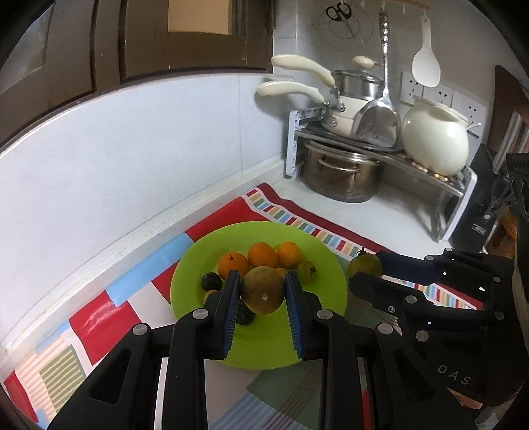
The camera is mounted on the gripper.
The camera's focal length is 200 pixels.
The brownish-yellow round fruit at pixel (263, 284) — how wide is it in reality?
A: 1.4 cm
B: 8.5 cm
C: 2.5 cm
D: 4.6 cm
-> C
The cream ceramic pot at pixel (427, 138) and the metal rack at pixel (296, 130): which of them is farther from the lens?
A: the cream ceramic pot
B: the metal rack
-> B
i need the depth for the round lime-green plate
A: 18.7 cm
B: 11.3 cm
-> A
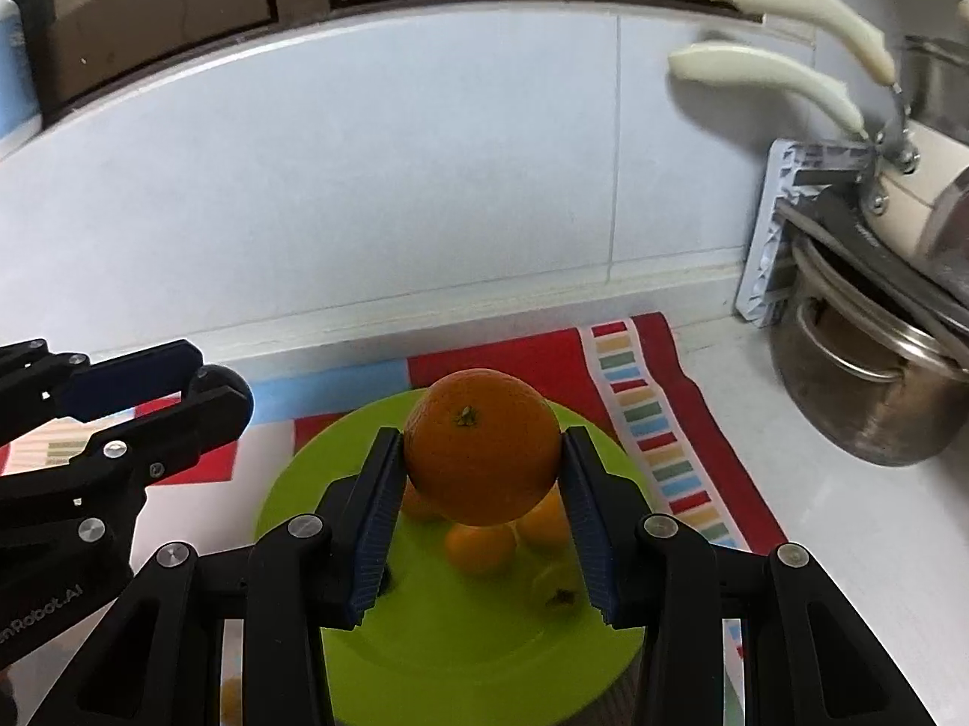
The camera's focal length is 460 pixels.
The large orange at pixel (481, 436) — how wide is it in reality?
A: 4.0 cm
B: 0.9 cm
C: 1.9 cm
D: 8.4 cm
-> A
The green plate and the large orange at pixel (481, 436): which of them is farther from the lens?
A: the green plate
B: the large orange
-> A
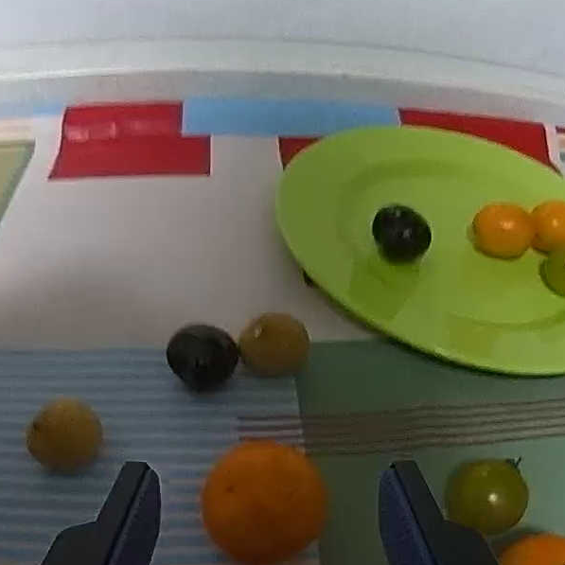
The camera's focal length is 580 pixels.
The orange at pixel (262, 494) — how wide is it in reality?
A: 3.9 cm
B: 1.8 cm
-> A
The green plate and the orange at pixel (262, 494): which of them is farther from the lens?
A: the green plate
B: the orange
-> A
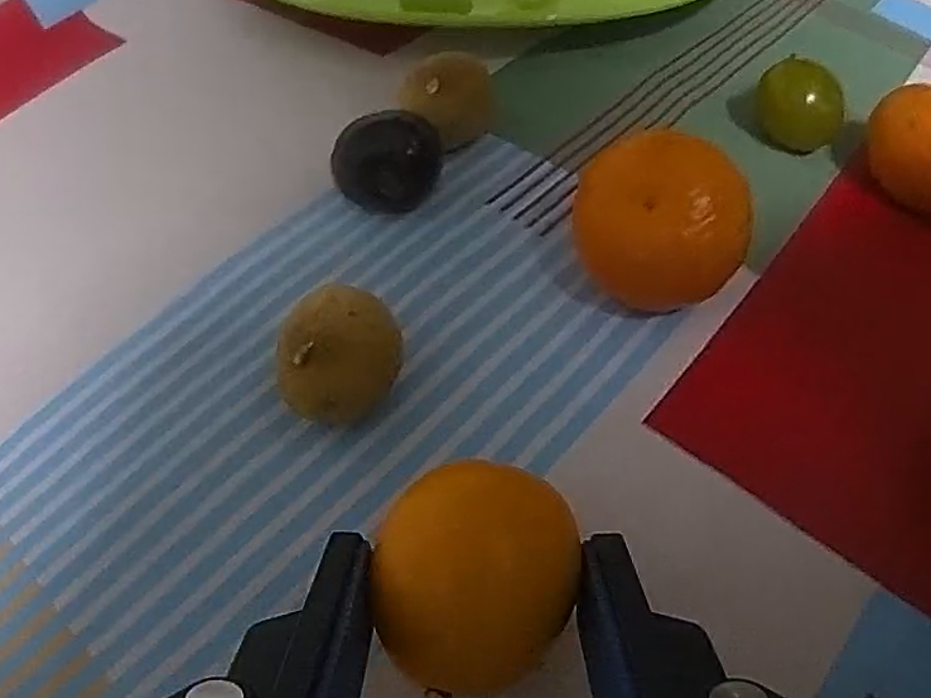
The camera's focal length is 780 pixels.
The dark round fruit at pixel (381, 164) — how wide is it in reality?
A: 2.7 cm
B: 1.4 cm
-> A
